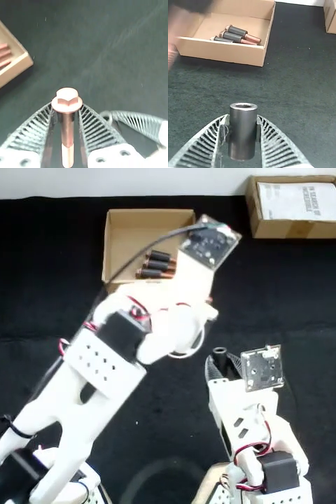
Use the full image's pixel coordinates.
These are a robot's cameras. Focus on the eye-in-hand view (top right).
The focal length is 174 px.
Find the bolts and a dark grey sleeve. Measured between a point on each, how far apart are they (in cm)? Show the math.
Bolts: pixel (237, 35), depth ≈ 33.7 cm
Dark grey sleeve: pixel (243, 129), depth ≈ 12.0 cm
Gap across the image ≈ 13.8 cm
Depth gap = 33.7 - 12.0 = 21.7 cm
Total distance = √(gap across the image² + depth gap²) = √(13.8² + 21.7²) = 25.7 cm
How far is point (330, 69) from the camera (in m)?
0.308
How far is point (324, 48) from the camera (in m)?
0.345
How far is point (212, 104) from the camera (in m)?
0.259
